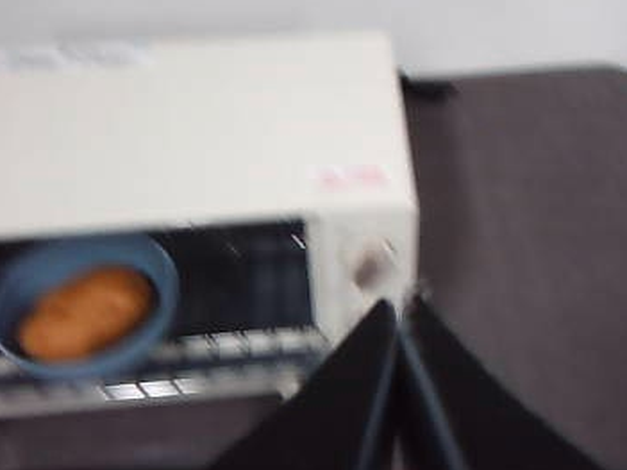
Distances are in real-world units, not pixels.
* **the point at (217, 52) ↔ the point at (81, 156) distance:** 14.3 centimeters
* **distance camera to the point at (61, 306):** 55.8 centimeters
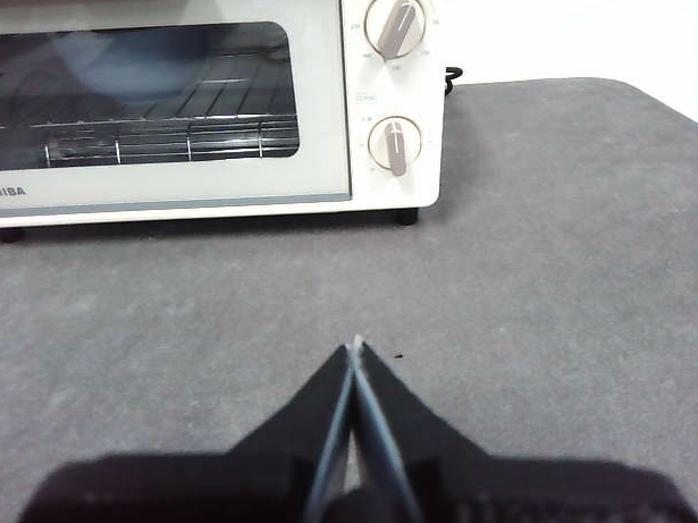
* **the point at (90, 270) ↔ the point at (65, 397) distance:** 12.1 centimeters
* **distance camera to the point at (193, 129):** 34.9 centimeters
